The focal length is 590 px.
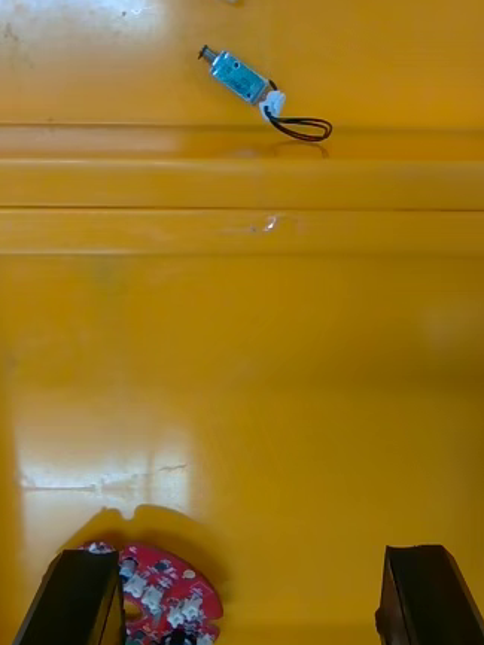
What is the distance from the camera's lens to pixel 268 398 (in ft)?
0.904

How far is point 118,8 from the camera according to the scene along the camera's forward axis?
0.701 feet

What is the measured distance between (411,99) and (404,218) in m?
0.074

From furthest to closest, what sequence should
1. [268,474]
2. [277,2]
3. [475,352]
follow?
[268,474], [475,352], [277,2]

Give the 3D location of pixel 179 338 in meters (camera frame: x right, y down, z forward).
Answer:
(-0.028, 0.007, 0.264)

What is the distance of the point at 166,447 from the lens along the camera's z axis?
11.27 inches

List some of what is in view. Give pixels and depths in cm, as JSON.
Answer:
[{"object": "round red circuit board", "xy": [164, 607], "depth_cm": 30.6}]

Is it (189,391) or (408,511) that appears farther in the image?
(408,511)

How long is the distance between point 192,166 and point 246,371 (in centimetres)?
12.1

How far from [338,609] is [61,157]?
27.7 cm

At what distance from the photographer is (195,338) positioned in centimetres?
26.4

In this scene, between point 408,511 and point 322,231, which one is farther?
point 408,511

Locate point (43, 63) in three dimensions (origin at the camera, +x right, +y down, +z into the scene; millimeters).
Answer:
(-76, -100, 221)

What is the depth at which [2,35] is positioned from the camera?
218 mm

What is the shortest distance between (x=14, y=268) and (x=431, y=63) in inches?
7.53

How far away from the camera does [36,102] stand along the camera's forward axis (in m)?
0.227

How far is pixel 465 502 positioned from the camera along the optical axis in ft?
0.977

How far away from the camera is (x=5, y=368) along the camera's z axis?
272mm
